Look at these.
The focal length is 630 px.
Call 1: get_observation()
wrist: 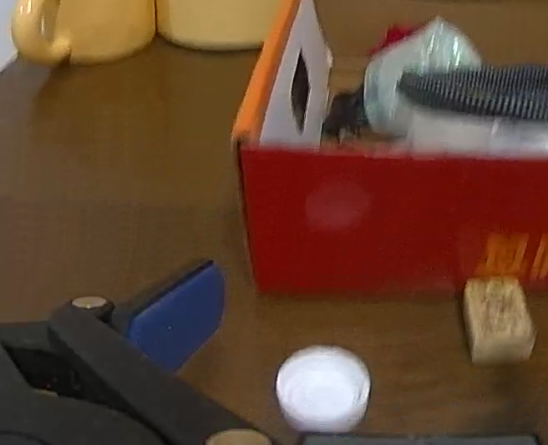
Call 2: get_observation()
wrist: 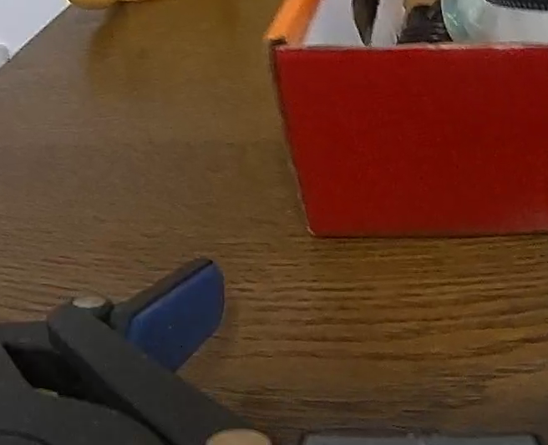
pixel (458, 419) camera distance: 15 centimeters
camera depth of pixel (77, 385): 10 centimeters
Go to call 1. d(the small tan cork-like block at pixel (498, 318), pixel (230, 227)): 13 centimeters
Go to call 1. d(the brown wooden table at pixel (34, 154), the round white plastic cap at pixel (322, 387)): 24 centimeters
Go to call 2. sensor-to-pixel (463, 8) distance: 25 centimeters
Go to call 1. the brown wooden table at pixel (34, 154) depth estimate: 35 centimeters
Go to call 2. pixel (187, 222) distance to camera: 23 centimeters
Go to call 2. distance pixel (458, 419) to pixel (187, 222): 12 centimeters
